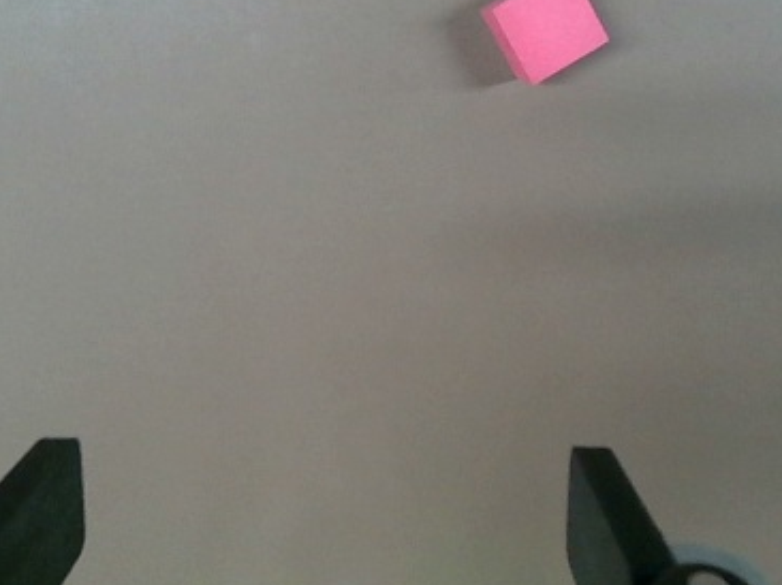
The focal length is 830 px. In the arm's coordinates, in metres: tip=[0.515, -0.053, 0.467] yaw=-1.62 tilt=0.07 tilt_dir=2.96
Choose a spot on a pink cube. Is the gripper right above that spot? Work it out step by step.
Pink cube: at (545, 22)
Going straight down, the gripper lands at: (370, 164)
Gap right in the image ≈ 0.121 m
Gap up in the image ≈ 0.102 m
Image right, in the arm's axes = (cos(yaw), sin(yaw)) = (cos(-1.62), sin(-1.62)) = (-0.049, -0.999)
Image up, in the arm's axes = (-sin(yaw), cos(yaw)) = (0.999, -0.049)
Move = gap right × image right + gap up × image up = 0.121 × (-0.049, -0.999) + 0.102 × (0.999, -0.049) = (0.096, -0.126) m
Goal = tip + move = (0.515, -0.053) + (0.096, -0.126) = (0.611, -0.179) m
Distance to move = √(0.096² + (-0.126)²) = 0.158 m
Lined up (within 0.02 m)? 0.158 ≥ 0.02, so no
